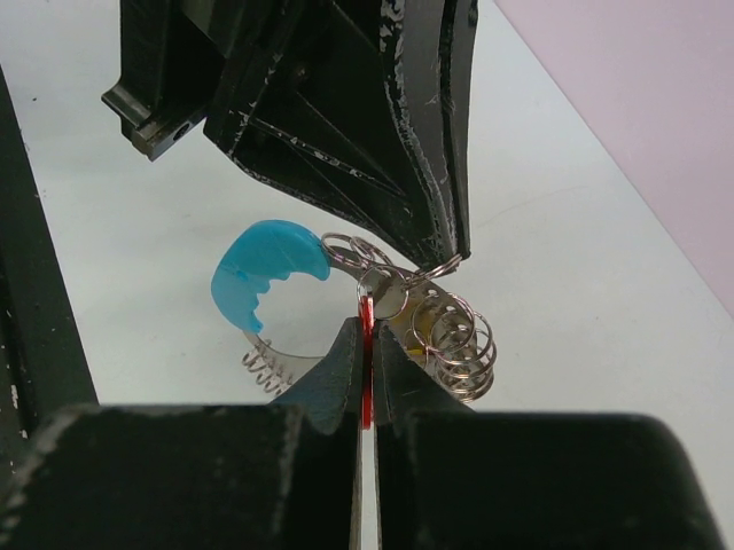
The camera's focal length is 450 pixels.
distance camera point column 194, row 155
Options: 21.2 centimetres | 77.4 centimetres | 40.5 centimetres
40.5 centimetres
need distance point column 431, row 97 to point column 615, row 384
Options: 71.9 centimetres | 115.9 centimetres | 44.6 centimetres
44.6 centimetres
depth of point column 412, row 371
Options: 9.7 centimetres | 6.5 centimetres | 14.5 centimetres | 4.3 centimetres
9.7 centimetres
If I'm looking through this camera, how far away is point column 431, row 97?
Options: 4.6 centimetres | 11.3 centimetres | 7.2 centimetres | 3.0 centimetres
11.3 centimetres
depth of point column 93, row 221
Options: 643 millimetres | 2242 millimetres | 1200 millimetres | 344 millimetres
344 millimetres
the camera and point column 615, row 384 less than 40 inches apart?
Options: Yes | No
Yes
